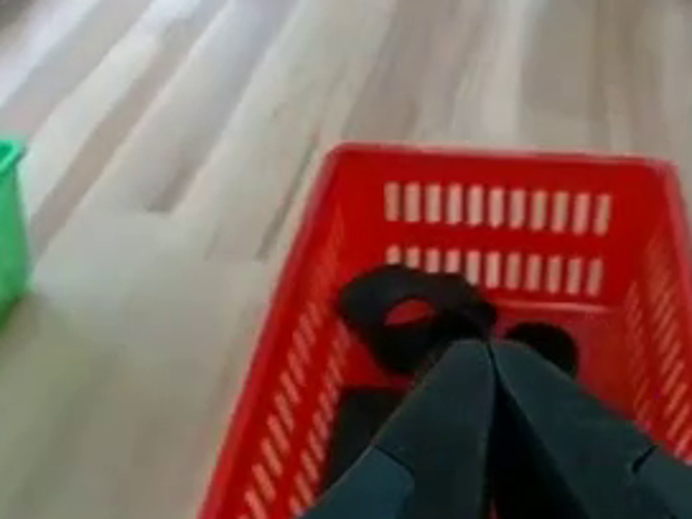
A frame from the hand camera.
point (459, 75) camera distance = 415 mm
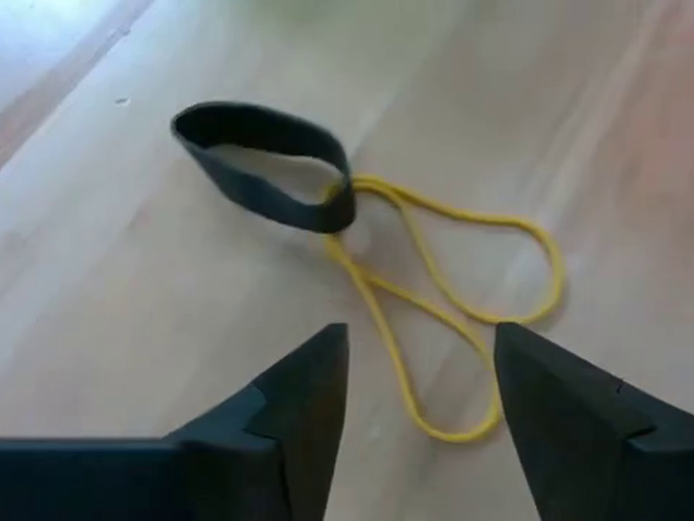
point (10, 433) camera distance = 134 mm
